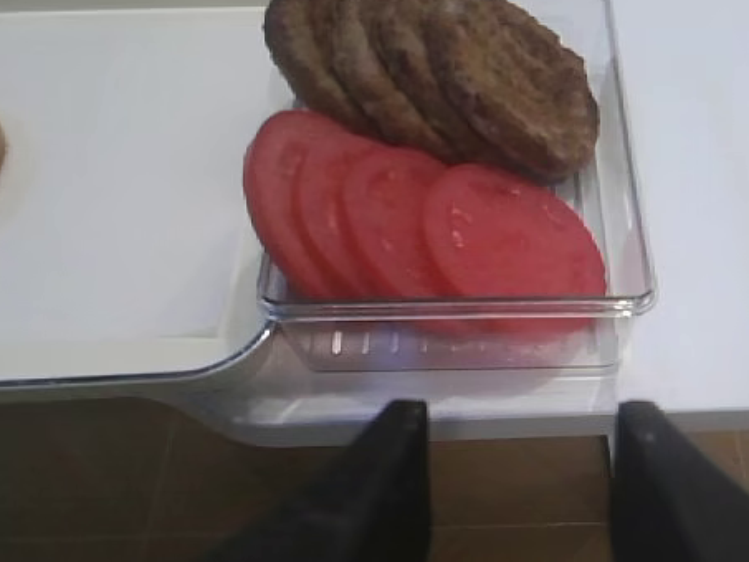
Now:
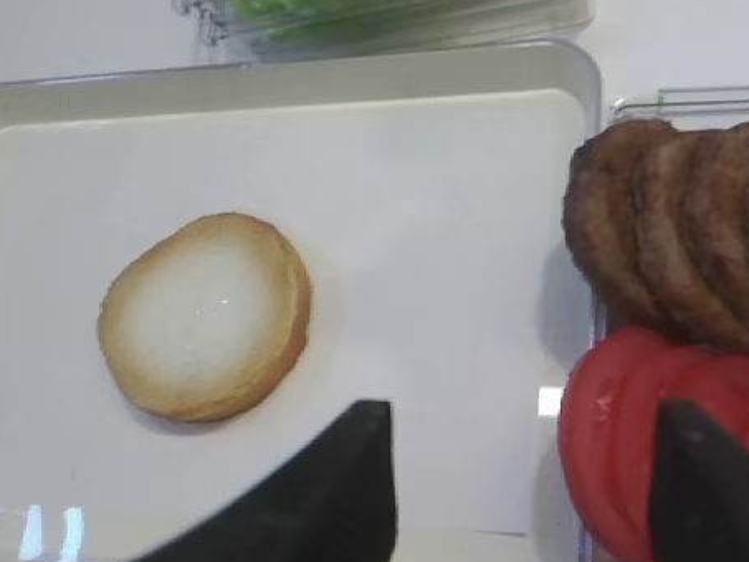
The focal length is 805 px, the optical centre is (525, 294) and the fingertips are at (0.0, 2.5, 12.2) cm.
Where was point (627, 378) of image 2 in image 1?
[313, 145]
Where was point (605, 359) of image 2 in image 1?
[291, 127]
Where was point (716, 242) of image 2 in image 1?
[400, 38]
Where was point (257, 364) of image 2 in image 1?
out of view
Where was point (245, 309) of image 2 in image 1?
out of view
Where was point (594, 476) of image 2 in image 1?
[277, 207]
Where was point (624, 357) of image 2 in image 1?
[310, 130]
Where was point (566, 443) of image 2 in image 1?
[249, 179]
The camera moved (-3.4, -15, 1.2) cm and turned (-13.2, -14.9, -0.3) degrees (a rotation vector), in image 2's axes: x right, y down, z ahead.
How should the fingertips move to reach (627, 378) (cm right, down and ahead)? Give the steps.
In image 1: (313, 145)
Lens distortion: small
Corrected for the turn = (313, 145) rotated by (13.2, 14.9, 0.3) degrees = (522, -52)
Disparity in y = -52 - 378 = -430 px
Pixels from centre = -52 - 294 = -346 px
Depth = (focal length * move down - pixels from centre * move ahead) / disparity = (805 * (-15) - (-346) * 1.2) / (-430) = (-12075 - (-415.2)) / (-430) = -11659.8 / (-430) = 27.1 cm
Right of the camera = (x - centre x) * depth / focal length = (627 - 525) * 27.1 / 805 = 3.4 cm
Down from the camera = (y - centre y) * depth / focal length = (378 - 294) * 27.1 / 805 = 2.8 cm
From the fingertips = (right, down, depth) - fingertips = (3.4, 2.8, 27.1) - (0.0, 2.5, 12.2) = (3.4, 0.3, 14.9) cm
Would closing now pinch that exact spot? no
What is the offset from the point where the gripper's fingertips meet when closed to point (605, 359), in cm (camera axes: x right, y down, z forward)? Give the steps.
In image 1: (291, 127)
Lens distortion: small
Corrected for the turn = (291, 127) rotated by (13.2, 14.9, 0.3) degrees = (500, -70)
Disparity in y = -70 - 359 = -429 px
Pixels from centre = -70 - 294 = -364 px
Depth = (focal length * move down - pixels from centre * move ahead) / disparity = (805 * (-15) - (-364) * 1.2) / (-429) = (-12075 - (-436.8)) / (-429) = -11638.2 / (-429) = 27.1 cm
Right of the camera = (x - centre x) * depth / focal length = (605 - 525) * 27.1 / 805 = 2.7 cm
Down from the camera = (y - centre y) * depth / focal length = (359 - 294) * 27.1 / 805 = 2.2 cm
From the fingertips = (right, down, depth) - fingertips = (2.7, 2.2, 27.1) - (0.0, 2.5, 12.2) = (2.7, -0.3, 14.9) cm
Would closing now pinch that exact spot? no
